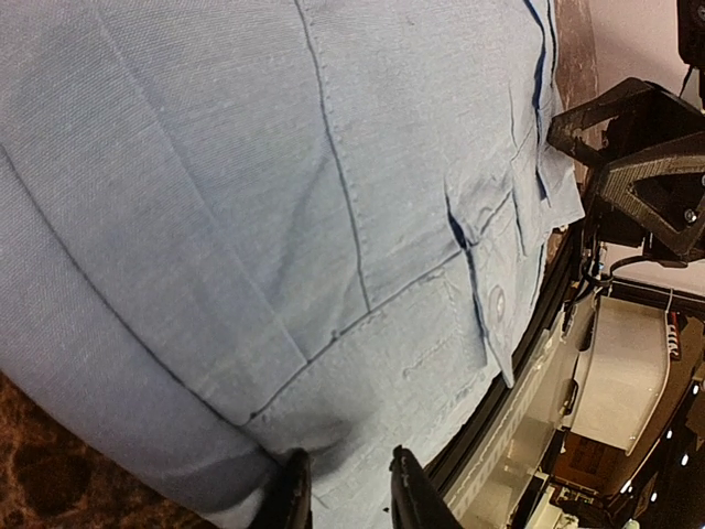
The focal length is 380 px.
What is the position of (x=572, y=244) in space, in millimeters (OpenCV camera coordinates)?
(224, -21, 322)

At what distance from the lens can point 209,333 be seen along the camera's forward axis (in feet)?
0.211

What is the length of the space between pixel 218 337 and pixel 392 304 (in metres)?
0.051

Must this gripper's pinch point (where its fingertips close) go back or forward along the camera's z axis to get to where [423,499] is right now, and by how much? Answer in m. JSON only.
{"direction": "back", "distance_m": 0.026}

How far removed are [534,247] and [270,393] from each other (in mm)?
169

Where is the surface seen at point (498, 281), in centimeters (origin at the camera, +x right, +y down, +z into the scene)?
(6.6, 0.7, 15.2)

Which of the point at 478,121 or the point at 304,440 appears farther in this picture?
the point at 478,121

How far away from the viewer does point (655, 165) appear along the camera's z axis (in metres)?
0.121

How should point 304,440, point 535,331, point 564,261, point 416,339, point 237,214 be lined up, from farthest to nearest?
point 564,261
point 535,331
point 416,339
point 304,440
point 237,214

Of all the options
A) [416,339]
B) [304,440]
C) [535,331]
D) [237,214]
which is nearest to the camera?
[237,214]

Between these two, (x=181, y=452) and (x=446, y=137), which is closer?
(x=181, y=452)

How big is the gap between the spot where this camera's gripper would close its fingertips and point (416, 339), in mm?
43

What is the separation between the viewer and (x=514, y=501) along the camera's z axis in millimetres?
473

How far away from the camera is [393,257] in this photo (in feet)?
0.322

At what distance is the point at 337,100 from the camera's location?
0.244 ft

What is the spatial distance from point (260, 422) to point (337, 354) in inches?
0.97

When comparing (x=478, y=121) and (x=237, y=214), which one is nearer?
(x=237, y=214)

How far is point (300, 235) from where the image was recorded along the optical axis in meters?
0.075

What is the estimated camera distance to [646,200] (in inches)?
5.38

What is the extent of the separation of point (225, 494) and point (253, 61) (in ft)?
0.300

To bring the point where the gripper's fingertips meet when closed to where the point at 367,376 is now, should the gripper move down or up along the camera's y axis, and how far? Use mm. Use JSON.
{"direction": "up", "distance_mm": 24}

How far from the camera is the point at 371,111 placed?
83 mm

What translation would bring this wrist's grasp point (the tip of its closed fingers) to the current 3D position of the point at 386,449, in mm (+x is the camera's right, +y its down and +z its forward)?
(12, 7, 23)

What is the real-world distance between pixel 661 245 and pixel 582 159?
0.773ft

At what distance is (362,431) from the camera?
103 millimetres

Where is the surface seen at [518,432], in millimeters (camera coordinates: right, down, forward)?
(160, 152, 297)

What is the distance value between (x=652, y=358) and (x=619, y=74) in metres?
0.465
